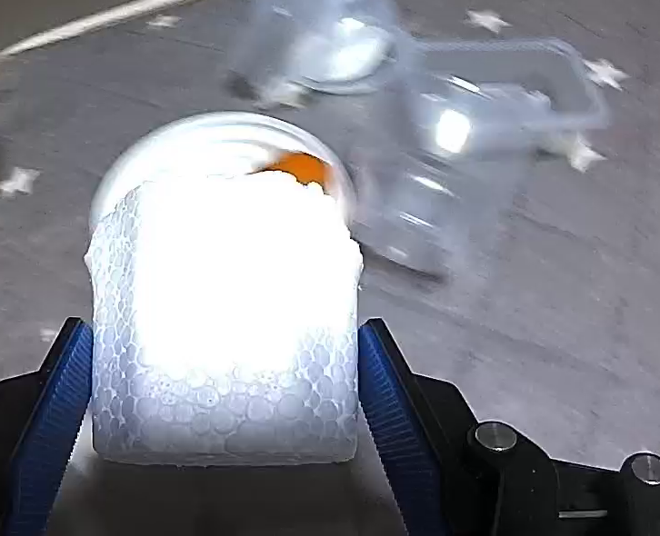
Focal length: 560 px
(1) whats closer to the camera pixel <514, 387> or pixel <366, 169>
Return JSON.
Solution: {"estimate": "pixel <514, 387>"}
(2) Which of these two is further from the camera: pixel <372, 24>, pixel <372, 374>? Return JSON.
Solution: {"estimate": "pixel <372, 24>"}
(3) Is pixel <609, 374> set back farther from the camera than pixel <343, 343>? Return JSON.
Solution: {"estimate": true}
(4) How much distance separates the camera from pixel <447, 478> in inches? Return JSON.
Solution: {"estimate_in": 3.0}
